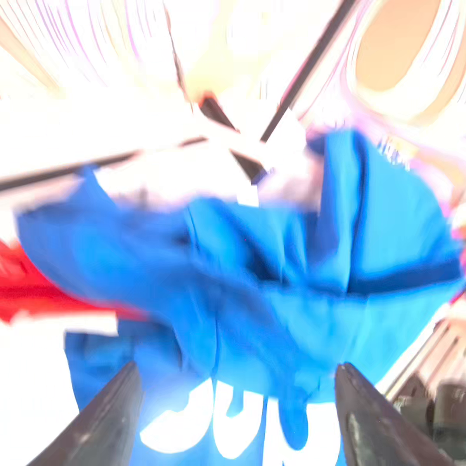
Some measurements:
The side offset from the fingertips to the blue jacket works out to 26 mm right.
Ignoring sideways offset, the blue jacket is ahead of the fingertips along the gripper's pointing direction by 57 mm.
